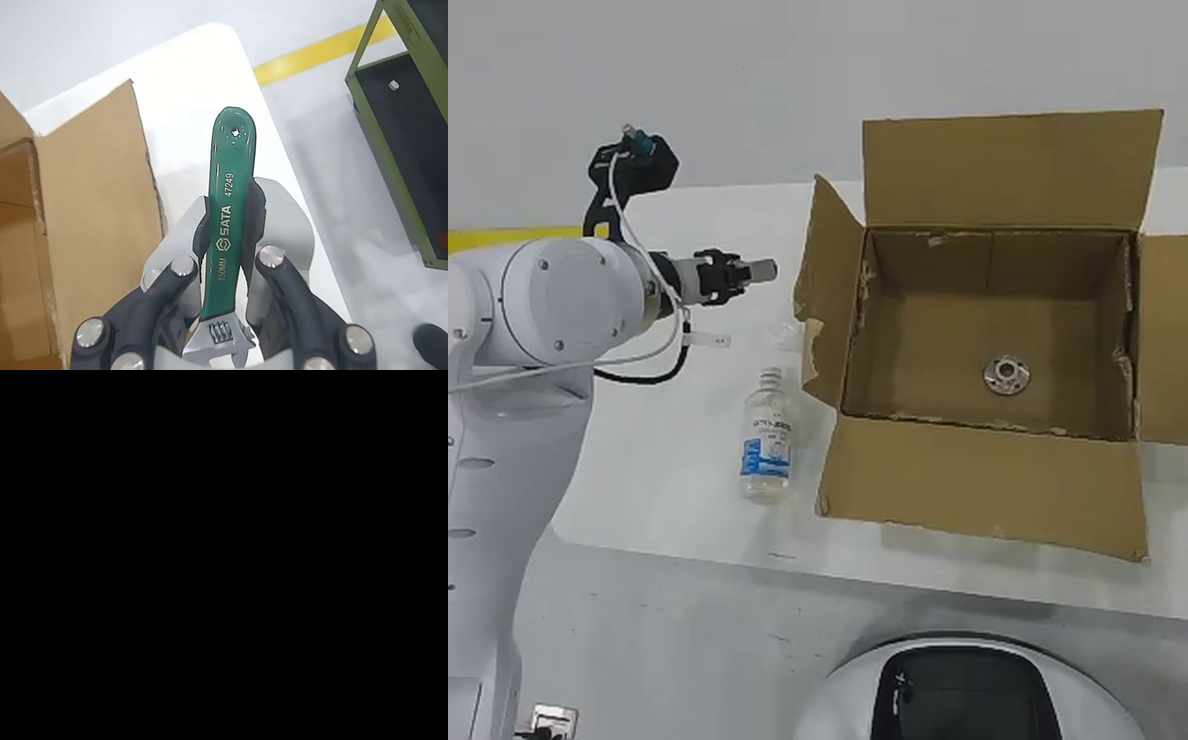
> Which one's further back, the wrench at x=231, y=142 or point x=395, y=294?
Point x=395, y=294
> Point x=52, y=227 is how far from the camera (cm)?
Around 21.3 centimetres
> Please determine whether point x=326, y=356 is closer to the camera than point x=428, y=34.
Yes
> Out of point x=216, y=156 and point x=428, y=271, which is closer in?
Point x=216, y=156
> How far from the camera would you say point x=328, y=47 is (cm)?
Around 103.6 centimetres
